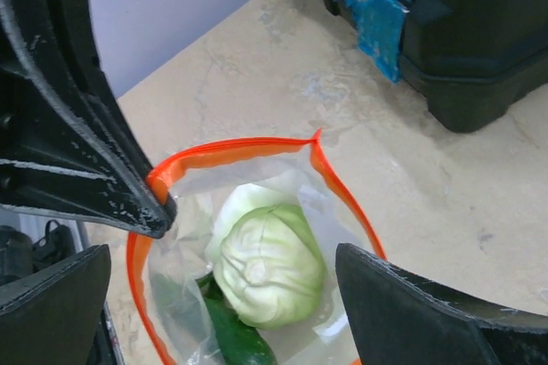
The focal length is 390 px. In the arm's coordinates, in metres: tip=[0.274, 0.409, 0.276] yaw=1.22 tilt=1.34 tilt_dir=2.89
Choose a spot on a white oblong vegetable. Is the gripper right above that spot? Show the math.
White oblong vegetable: pixel (269, 267)
Where the gripper would land: (332, 343)
Gap right in the picture: about -0.019 m
Gap up in the picture: about 0.036 m
Picture right, in the arm's axes = (cos(yaw), sin(yaw)) = (cos(1.22), sin(1.22)) = (0.344, 0.939)
Picture up, in the arm's axes = (-sin(yaw), cos(yaw)) = (-0.939, 0.344)
Move = gap right * picture right + gap up * picture up = -0.019 * (0.344, 0.939) + 0.036 * (-0.939, 0.344) = (-0.040, -0.005) m
Target = tip + move = (0.274, 0.409) + (-0.040, -0.005) = (0.234, 0.404) m
Length of the move = sqrt((-0.040)^2 + (-0.005)^2) = 0.040 m
Lined up (within 0.02 m)? 0.040 >= 0.02, so no
